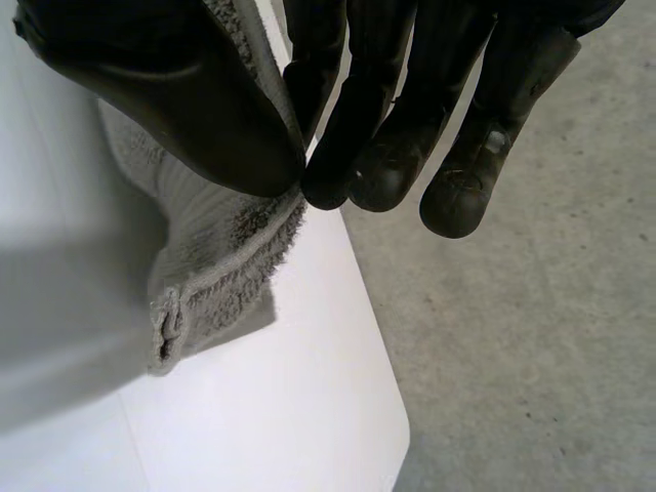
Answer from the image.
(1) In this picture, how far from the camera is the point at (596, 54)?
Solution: approx. 23.6 inches
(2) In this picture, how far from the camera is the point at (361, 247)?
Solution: approx. 30.6 inches
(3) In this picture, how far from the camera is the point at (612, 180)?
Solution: approx. 23.9 inches
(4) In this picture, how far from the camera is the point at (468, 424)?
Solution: approx. 28.7 inches
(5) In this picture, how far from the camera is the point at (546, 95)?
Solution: approx. 24.8 inches
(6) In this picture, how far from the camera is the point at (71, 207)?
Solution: approx. 11.3 inches
